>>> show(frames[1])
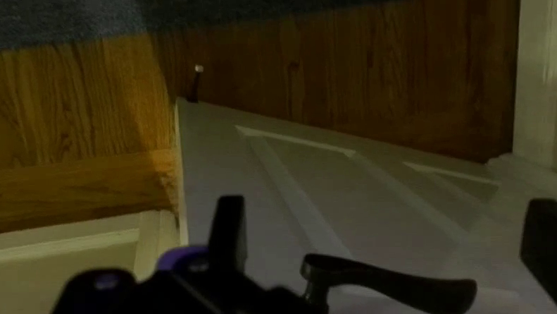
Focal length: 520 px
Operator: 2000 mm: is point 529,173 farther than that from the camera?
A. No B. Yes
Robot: A
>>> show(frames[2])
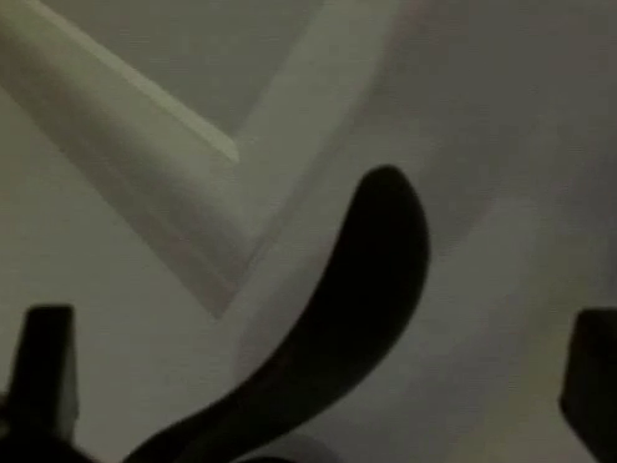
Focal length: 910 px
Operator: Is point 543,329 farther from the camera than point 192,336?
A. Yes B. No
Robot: B
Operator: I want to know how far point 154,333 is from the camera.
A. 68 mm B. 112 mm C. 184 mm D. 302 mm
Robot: D
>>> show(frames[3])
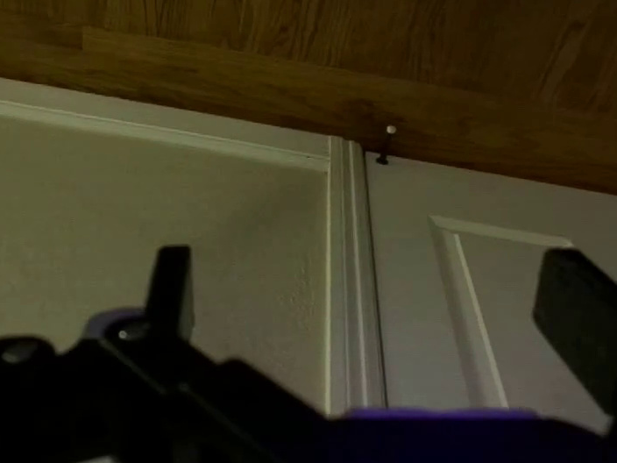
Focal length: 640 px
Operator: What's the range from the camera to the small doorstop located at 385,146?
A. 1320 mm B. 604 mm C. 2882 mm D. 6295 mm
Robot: A
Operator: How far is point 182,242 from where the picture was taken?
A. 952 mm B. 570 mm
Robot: A
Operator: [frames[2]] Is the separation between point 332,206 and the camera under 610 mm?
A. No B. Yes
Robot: B
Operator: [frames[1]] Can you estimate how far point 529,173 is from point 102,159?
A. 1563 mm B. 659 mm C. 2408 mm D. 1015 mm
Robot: D
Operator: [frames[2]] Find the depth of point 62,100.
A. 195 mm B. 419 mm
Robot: B
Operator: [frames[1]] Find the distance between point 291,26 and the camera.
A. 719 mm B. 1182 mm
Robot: B
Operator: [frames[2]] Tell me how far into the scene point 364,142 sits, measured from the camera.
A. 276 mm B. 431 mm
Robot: A
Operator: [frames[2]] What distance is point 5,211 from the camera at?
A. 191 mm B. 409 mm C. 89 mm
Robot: B
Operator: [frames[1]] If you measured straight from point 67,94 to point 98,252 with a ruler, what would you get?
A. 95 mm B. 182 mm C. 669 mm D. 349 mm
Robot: D
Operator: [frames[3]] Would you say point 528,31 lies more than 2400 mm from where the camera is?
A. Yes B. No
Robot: B
